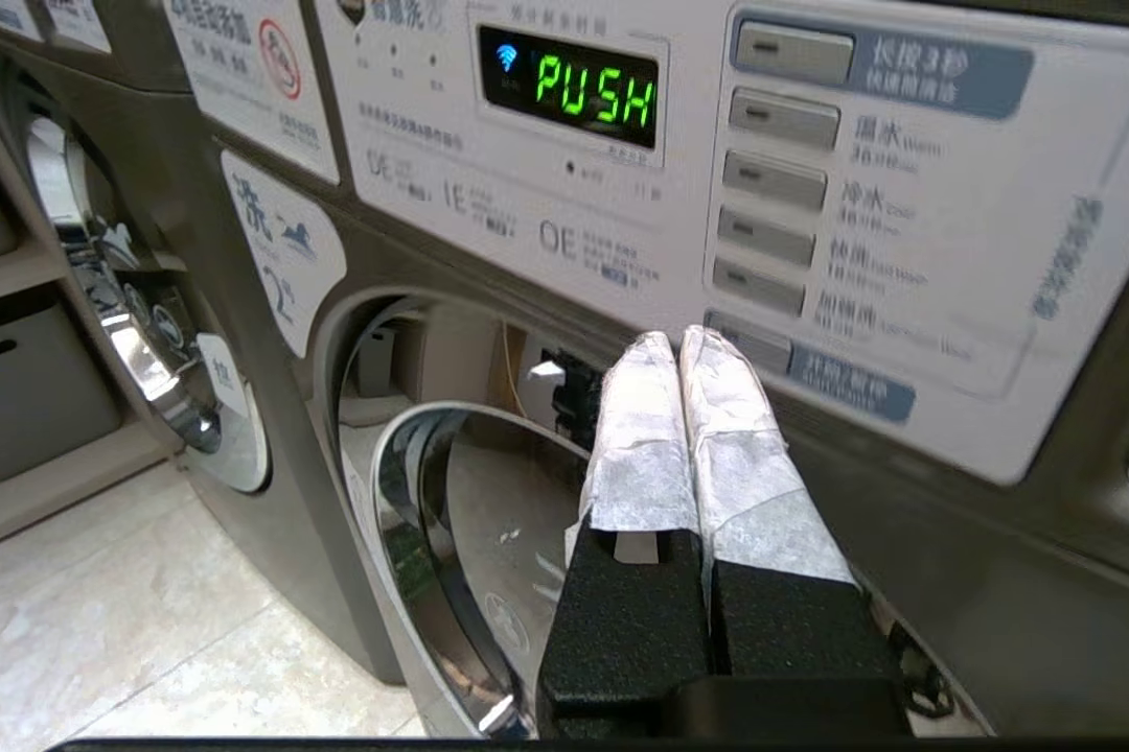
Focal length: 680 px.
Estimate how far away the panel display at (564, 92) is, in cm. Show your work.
Physical span ≈ 2.3 cm
Opposite edges: (558, 122), (575, 45)
Span in pixels = √((575 - 558)² + (122 - 45)²) = 79 px
Distance = focal length × physical span / span in pixels = 680 × 2.3 / 79 = 19.8 cm
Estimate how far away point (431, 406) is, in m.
0.401
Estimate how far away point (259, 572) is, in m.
1.164
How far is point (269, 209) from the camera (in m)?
0.404
